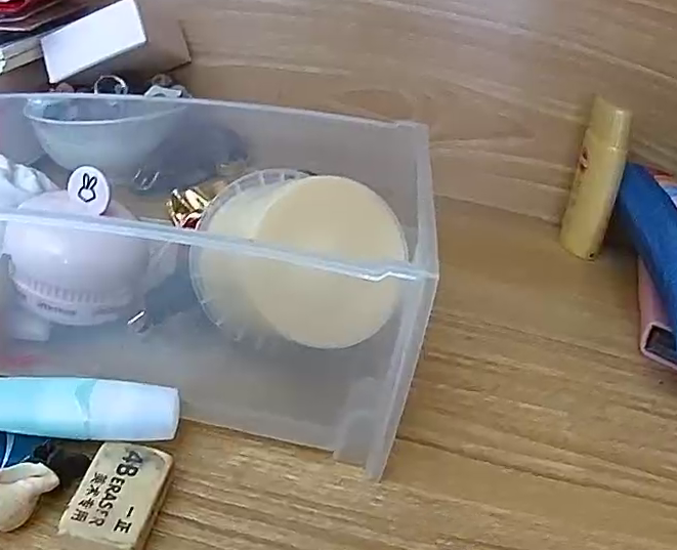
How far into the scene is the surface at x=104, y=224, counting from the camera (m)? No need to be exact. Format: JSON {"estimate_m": 0.17}
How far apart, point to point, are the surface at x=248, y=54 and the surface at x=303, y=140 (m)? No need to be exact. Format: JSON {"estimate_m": 0.14}
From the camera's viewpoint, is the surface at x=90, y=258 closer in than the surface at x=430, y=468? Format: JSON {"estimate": true}
